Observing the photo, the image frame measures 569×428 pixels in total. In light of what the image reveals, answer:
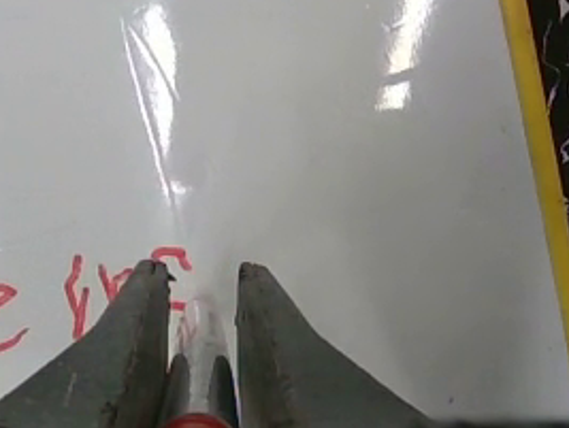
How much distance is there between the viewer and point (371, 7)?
19.6cm

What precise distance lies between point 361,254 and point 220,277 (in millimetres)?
37

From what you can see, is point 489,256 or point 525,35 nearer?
point 525,35

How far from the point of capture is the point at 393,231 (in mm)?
215

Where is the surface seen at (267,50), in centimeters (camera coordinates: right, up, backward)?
(-0.4, 3.9, -19.9)

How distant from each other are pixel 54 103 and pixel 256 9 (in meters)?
0.06

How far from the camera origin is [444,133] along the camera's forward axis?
8.14 inches

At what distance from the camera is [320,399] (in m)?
0.09

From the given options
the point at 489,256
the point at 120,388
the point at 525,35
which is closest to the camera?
the point at 120,388

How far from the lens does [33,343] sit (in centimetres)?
22.4

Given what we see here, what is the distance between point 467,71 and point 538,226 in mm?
45

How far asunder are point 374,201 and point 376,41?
4.0 centimetres

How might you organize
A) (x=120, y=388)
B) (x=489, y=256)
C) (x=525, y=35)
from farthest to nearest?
(x=489, y=256)
(x=525, y=35)
(x=120, y=388)

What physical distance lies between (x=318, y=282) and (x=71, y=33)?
0.09 m

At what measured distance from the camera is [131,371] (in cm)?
9.4

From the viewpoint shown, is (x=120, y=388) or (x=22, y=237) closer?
(x=120, y=388)

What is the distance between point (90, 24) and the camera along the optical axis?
7.72 inches

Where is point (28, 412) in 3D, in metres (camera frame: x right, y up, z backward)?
(-0.026, -0.020, -0.082)

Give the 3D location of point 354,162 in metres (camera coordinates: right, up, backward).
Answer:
(0.017, 0.013, -0.208)

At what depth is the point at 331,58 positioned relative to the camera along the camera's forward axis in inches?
7.87

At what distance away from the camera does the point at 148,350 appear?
0.338ft

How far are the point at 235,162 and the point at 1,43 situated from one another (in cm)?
6.4

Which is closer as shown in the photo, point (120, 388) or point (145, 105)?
point (120, 388)
